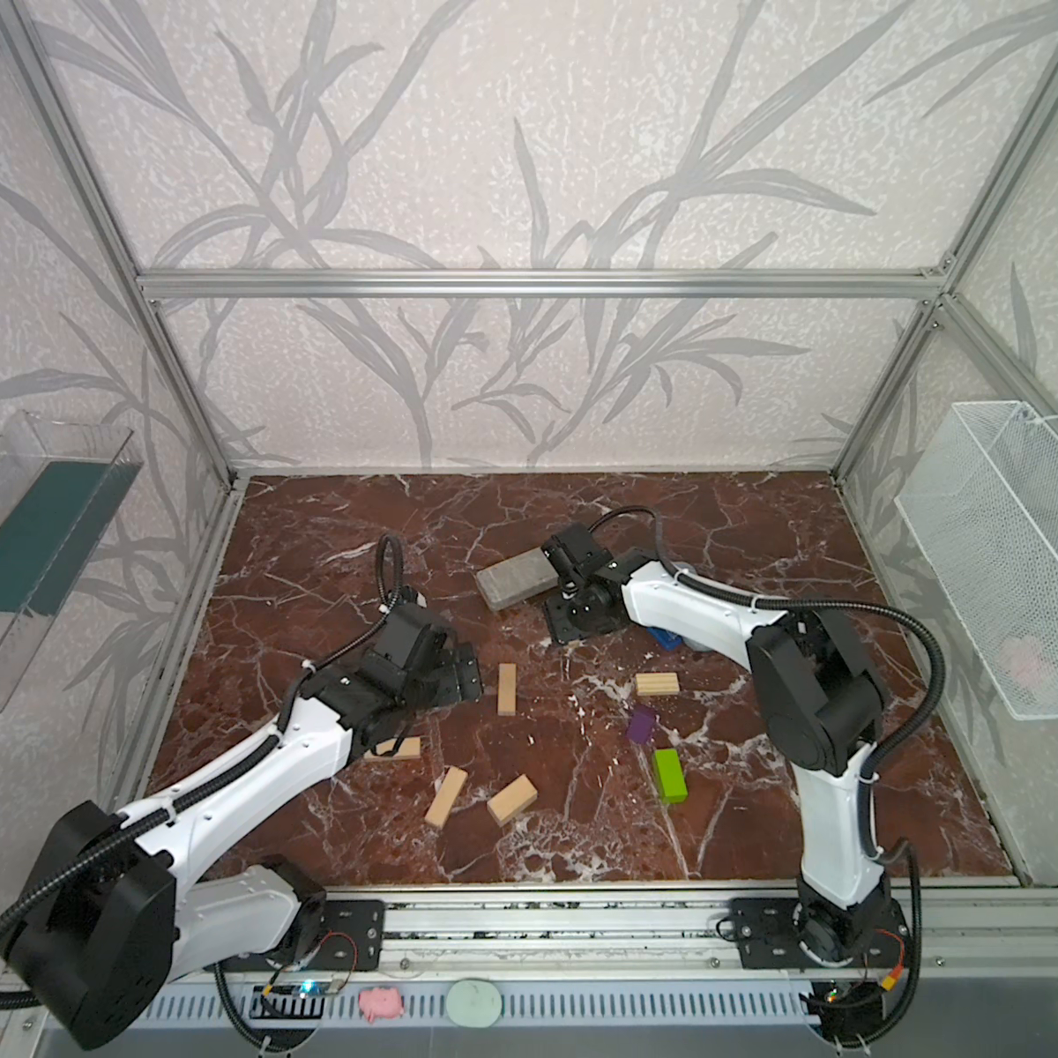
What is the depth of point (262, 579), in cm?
108.7
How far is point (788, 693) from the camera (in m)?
0.526
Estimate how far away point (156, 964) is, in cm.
43.0
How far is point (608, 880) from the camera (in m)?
0.796
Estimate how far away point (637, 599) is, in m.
0.694
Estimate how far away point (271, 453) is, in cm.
124.5
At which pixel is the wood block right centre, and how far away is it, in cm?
(648, 682), 95.8 cm
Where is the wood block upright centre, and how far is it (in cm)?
(509, 699), 94.0 cm
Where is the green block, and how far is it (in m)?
(671, 778), 0.848 m
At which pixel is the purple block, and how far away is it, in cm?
(642, 726), 91.6 cm
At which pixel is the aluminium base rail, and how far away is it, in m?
(519, 936), 0.763 m
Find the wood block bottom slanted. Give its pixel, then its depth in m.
(456, 778), 0.867 m
